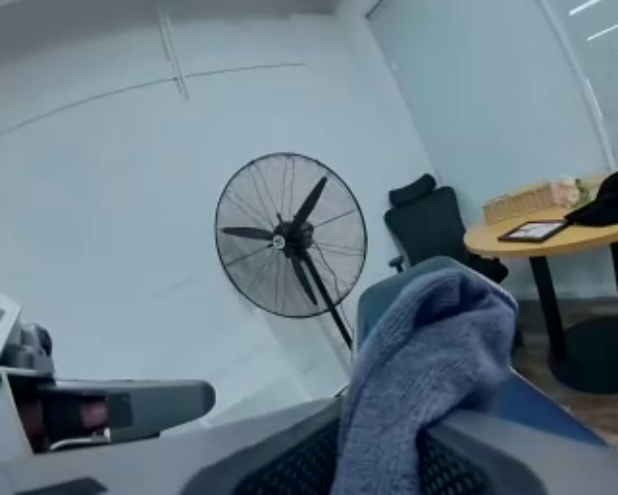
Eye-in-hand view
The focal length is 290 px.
Depth check: which is nearer the camera, the blue chair @ (553, 416) or the pedestal fan @ (293, 241)?
A) the pedestal fan B) the blue chair
=> B
The spot at (538, 160) — depth?
A) 1.24 metres B) 2.10 metres C) 3.57 metres
=> A
Is it the spot at (357, 101) or the nubby grey-blue cloth @ (407, 401) that's closer to the camera?
A) the spot at (357, 101) B) the nubby grey-blue cloth @ (407, 401)
=> B
Checking: how far is the spot at (168, 409) from my camera right now?
A) 0.25 metres B) 0.08 metres C) 0.17 metres D) 0.12 metres
=> C
Of the spot at (416, 208) and the spot at (208, 251), which is a longer way from the camera?
A) the spot at (416, 208) B) the spot at (208, 251)
=> A
